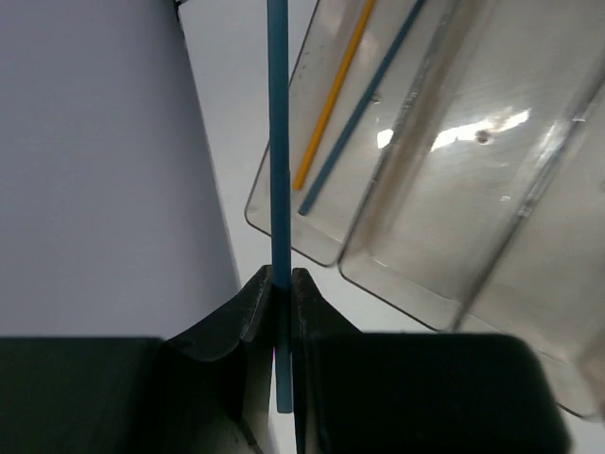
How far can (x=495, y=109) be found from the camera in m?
0.233

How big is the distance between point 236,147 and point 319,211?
99 mm

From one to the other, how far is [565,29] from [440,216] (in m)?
0.128

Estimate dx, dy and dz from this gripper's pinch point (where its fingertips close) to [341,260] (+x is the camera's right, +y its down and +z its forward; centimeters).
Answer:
(4.0, 0.5, 14.6)

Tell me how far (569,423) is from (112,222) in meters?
0.299

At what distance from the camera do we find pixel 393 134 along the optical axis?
0.865 feet

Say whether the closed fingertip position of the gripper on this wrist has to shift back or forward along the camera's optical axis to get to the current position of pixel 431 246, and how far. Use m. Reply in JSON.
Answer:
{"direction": "forward", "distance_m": 0.112}

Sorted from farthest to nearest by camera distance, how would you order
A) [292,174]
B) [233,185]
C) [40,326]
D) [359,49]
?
[233,185] > [292,174] > [359,49] > [40,326]

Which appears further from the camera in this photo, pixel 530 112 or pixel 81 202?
pixel 81 202

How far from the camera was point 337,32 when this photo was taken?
0.272 metres

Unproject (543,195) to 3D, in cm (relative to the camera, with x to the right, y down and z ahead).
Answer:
(15.2, -2.3, 22.7)

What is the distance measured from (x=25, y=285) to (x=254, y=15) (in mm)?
263

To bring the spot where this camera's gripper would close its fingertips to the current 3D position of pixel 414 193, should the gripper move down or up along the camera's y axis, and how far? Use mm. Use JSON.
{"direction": "up", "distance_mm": 45}

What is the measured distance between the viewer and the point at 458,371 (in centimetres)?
3.2

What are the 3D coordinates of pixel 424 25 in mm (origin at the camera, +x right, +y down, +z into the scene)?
(84, -139, 245)

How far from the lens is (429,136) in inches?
9.96

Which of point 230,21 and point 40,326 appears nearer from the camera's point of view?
point 40,326

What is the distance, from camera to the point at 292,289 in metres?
0.116

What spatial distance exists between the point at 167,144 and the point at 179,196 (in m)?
0.050

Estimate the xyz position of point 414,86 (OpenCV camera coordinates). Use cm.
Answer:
(8.0, -10.1, 25.3)

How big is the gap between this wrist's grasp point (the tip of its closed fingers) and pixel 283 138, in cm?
6.9

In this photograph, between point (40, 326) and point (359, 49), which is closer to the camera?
point (40, 326)

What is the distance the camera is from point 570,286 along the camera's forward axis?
0.226 m

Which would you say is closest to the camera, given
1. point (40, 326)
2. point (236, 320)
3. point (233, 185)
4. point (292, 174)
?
point (236, 320)

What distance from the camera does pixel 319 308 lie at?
97 mm

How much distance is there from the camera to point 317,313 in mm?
94

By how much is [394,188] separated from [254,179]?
123 millimetres
